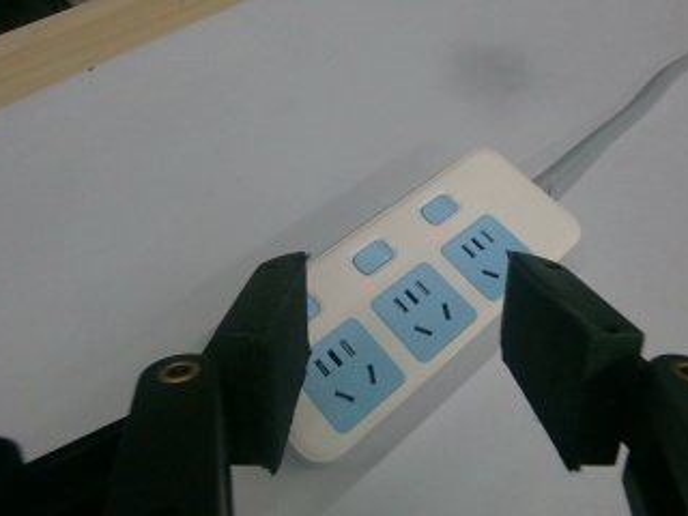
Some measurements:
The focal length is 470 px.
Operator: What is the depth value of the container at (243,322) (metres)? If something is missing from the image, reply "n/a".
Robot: n/a
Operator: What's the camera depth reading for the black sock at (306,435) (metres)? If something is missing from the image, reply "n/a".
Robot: n/a
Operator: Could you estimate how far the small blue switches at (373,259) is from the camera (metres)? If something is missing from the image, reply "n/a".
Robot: It's roughly 0.209 m from the lens.
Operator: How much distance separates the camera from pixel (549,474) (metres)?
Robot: That's 0.194 m.
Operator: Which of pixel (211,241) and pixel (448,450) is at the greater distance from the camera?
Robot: Pixel (211,241) is more distant.
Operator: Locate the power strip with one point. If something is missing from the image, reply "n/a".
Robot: (426,312)
